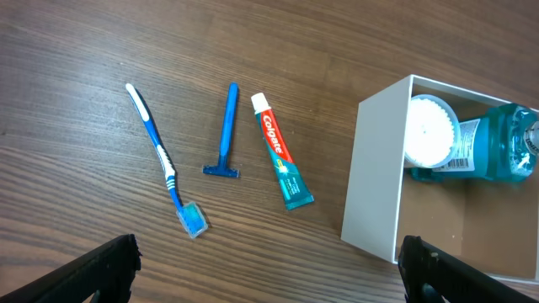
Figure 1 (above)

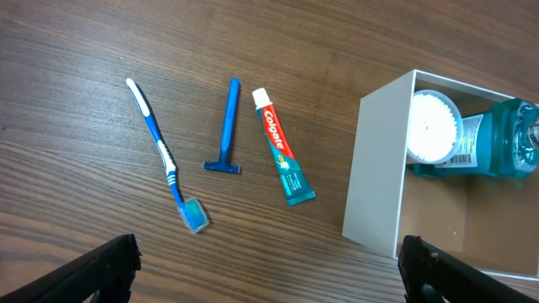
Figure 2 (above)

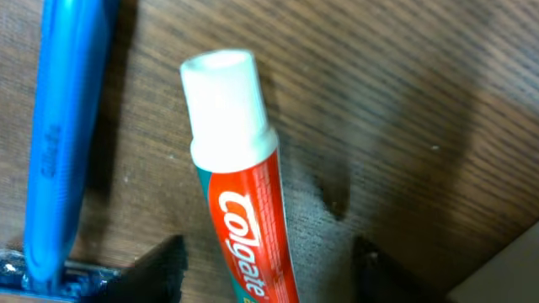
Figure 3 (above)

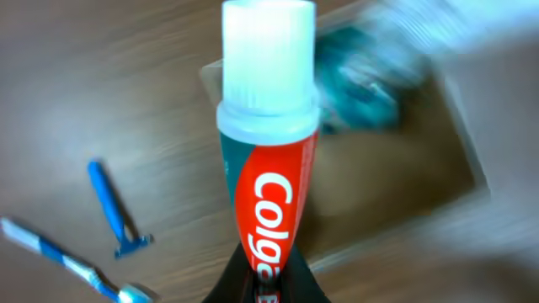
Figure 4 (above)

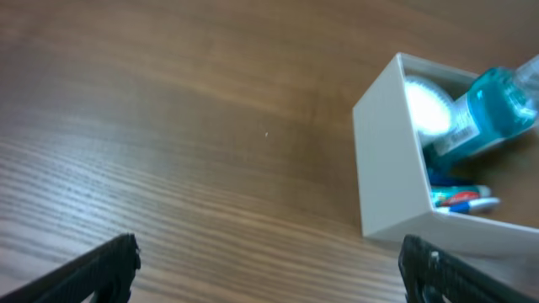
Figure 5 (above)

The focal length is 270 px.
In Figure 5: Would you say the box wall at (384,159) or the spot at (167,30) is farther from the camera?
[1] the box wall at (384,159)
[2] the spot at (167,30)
2

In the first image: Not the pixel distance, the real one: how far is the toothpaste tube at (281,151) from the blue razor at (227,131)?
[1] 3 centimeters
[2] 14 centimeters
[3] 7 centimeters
3

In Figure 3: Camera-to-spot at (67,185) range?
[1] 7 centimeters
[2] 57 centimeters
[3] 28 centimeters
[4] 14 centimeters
1

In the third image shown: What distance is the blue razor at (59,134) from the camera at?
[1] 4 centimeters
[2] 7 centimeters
2

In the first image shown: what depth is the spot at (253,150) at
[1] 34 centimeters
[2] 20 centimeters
1

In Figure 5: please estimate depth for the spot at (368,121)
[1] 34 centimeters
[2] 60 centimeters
1

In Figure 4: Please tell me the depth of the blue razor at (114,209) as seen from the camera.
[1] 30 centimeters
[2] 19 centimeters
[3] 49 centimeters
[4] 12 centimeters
1

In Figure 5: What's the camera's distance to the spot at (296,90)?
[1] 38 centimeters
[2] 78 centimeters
1

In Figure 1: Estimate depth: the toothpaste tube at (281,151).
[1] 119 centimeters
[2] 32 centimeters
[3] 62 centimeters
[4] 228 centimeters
2

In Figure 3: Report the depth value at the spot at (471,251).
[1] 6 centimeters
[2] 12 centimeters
2

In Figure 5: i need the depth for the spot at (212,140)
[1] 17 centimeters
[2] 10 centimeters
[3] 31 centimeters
3

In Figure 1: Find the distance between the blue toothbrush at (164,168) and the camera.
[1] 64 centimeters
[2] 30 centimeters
2

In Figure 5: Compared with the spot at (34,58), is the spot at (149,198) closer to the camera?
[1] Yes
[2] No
1

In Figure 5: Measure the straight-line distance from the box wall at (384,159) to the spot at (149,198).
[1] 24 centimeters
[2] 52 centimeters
1

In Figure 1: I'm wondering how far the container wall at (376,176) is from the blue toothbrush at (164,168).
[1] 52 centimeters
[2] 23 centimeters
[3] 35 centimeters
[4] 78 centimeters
2

